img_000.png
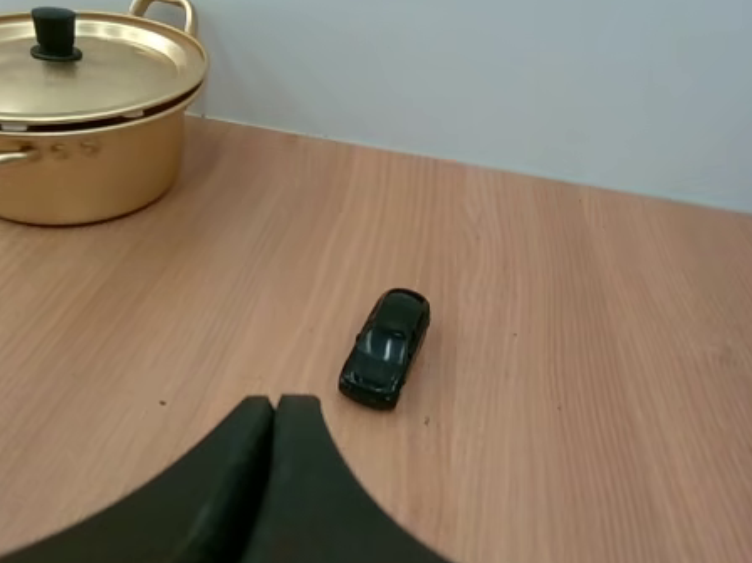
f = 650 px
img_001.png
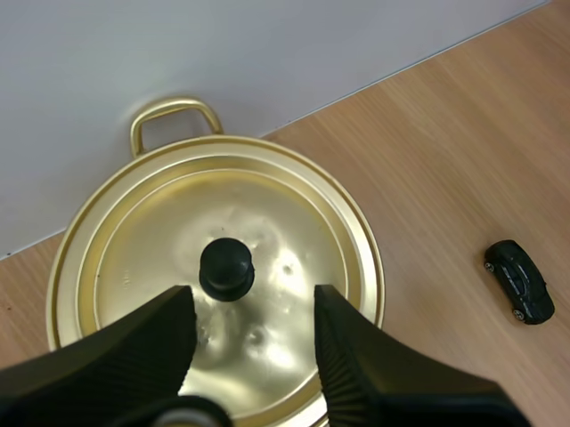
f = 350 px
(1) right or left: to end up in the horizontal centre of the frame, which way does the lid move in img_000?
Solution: right
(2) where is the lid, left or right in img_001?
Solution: left
